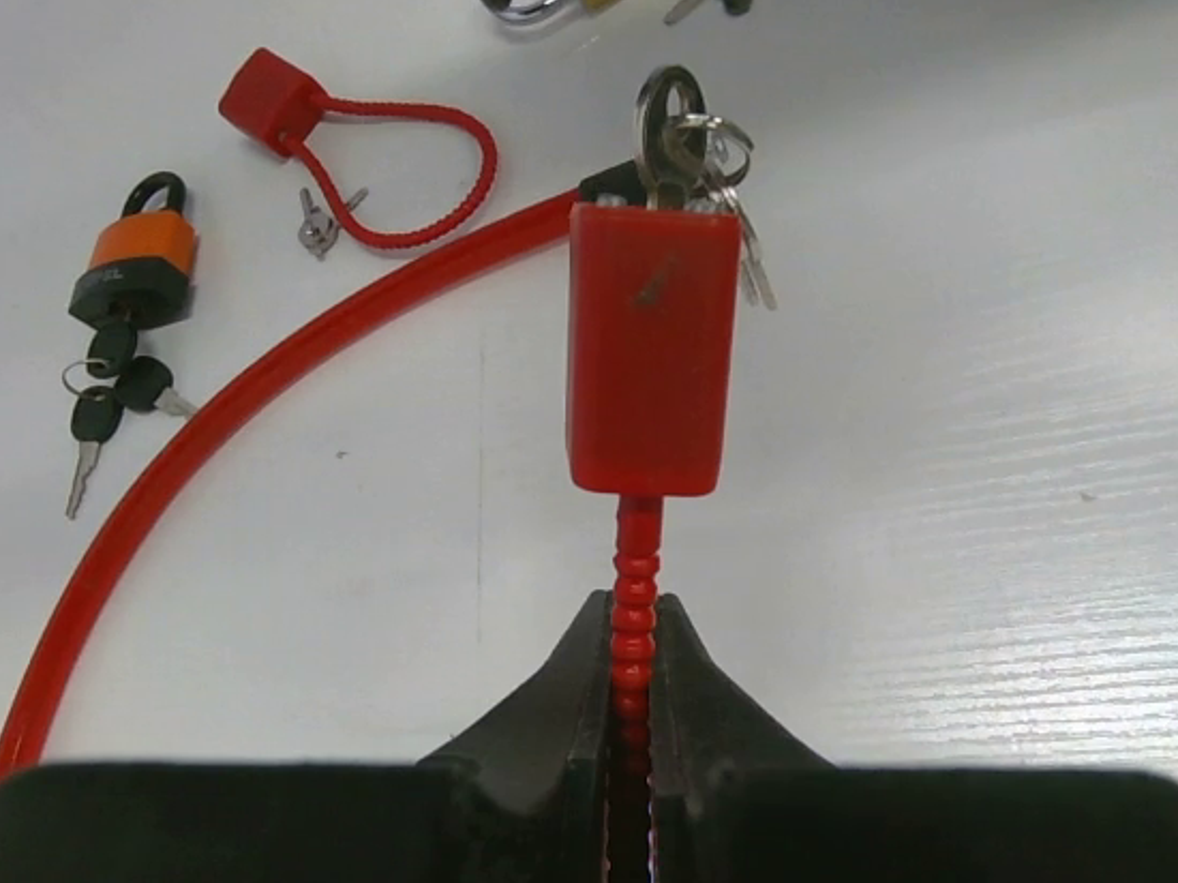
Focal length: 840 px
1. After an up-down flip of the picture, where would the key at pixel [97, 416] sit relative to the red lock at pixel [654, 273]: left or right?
left
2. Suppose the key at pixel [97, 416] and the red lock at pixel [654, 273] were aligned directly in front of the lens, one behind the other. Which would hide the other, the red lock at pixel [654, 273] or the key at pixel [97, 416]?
the red lock
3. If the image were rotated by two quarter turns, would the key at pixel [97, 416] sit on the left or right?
right
